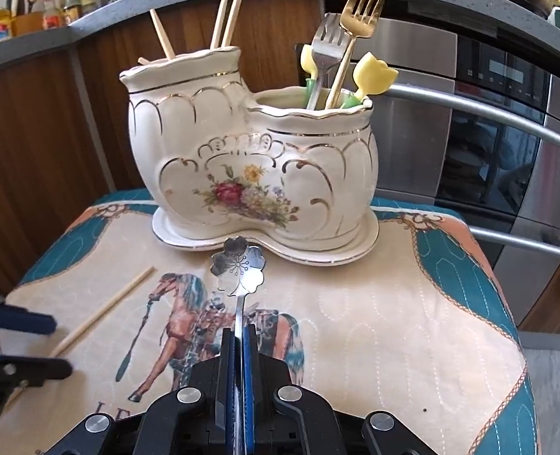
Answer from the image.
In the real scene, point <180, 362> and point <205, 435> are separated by 10.5 centimetres, point to point.
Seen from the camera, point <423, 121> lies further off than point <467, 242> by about 16.5 centimetres.
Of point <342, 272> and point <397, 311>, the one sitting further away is point <342, 272>.
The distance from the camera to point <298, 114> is 14.8 centimetres.
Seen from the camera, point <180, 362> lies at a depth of 15.4 centimetres.
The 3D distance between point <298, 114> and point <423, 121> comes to 35.5 centimetres.
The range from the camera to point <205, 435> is 6.1 centimetres.
